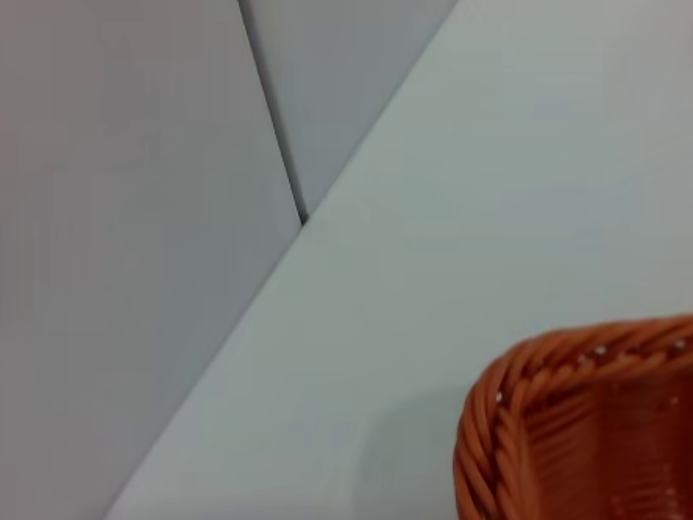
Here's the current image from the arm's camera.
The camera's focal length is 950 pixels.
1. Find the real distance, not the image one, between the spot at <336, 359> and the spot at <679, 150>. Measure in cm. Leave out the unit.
15.6
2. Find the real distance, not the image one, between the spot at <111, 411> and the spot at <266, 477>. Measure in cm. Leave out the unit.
6.1
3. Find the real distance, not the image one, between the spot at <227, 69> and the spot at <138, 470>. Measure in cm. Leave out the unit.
14.7
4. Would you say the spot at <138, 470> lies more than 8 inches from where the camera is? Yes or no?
Yes.
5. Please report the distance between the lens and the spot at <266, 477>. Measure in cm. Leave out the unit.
33.1
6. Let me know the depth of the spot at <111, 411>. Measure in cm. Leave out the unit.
30.6
